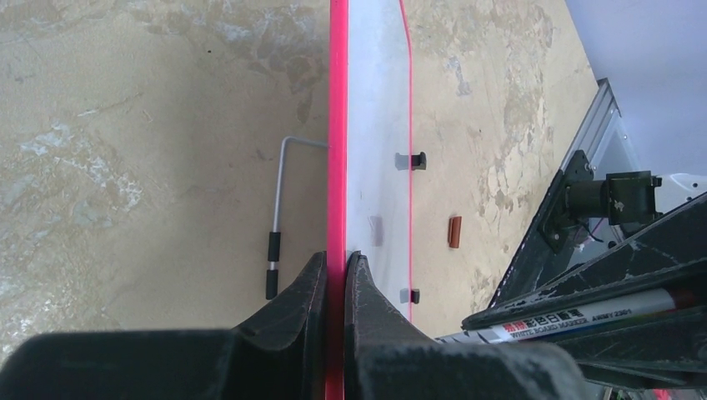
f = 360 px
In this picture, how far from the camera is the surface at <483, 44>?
20.0 inches
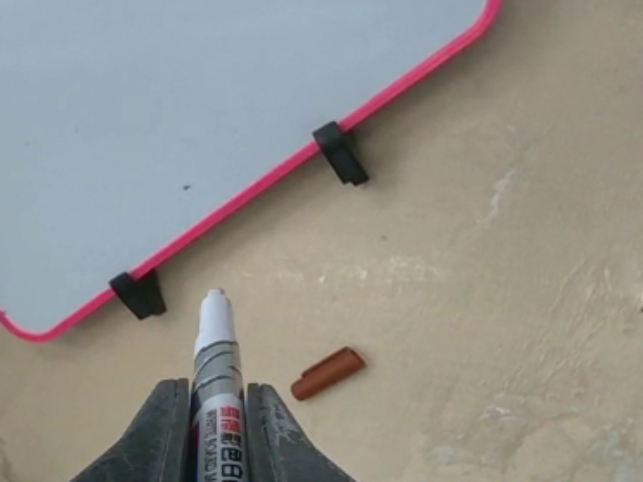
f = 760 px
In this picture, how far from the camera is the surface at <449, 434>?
14.5 inches
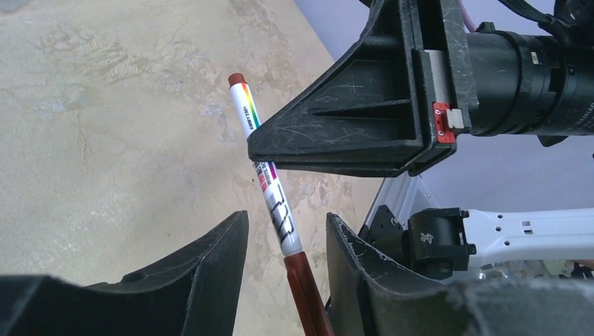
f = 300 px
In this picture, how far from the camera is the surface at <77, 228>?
9.5 inches
